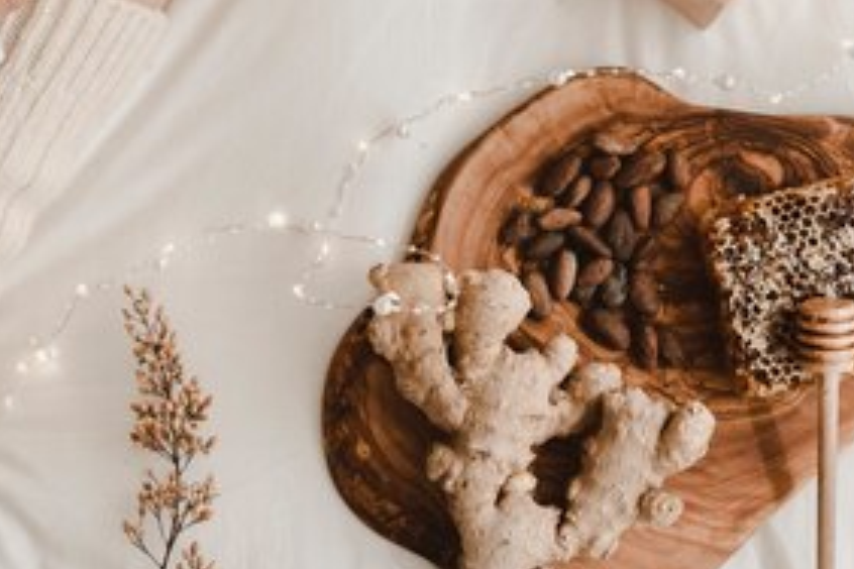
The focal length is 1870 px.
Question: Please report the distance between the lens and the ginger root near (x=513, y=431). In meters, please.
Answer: 0.763 meters

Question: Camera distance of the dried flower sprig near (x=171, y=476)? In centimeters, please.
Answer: 81.2 centimeters

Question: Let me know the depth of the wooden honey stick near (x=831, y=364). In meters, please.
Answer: 0.752 meters

